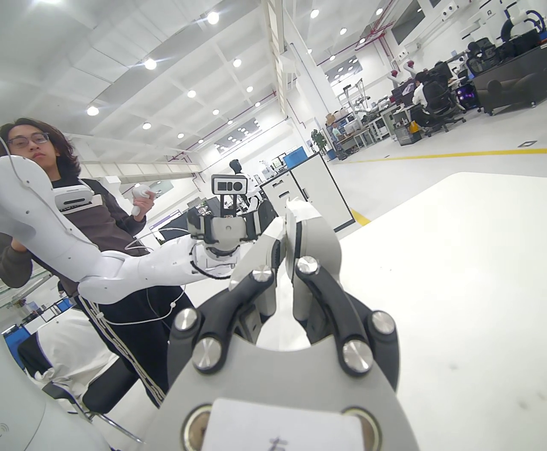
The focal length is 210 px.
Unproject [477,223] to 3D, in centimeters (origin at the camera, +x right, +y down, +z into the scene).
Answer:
(35.6, 1.1, 36.7)

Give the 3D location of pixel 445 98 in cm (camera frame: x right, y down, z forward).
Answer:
(317.9, -232.5, 389.3)

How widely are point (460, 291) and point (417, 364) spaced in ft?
0.395

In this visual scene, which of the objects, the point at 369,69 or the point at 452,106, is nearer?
the point at 452,106

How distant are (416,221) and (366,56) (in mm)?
8030

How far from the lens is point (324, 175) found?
7.685 feet

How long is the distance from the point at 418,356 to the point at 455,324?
6.2cm

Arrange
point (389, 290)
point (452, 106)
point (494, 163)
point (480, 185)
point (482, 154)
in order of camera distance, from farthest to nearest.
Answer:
point (452, 106) → point (482, 154) → point (494, 163) → point (480, 185) → point (389, 290)

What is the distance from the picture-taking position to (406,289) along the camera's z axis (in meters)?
0.334

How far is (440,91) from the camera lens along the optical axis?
12.562ft

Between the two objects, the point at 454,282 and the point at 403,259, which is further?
the point at 403,259

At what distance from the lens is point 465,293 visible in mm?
270

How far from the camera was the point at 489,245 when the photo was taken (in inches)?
12.20

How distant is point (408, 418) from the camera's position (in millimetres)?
189

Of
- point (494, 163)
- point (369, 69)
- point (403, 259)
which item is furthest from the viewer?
point (369, 69)

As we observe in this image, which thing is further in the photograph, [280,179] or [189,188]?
[189,188]

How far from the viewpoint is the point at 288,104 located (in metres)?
6.488

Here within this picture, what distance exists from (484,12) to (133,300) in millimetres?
4986

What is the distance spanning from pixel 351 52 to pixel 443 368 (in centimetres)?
836.2

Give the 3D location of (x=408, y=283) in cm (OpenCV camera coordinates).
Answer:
(21.0, 11.1, 34.0)

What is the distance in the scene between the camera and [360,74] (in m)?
6.428

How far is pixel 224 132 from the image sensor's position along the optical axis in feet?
22.714

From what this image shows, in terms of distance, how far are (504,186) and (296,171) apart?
203.3cm
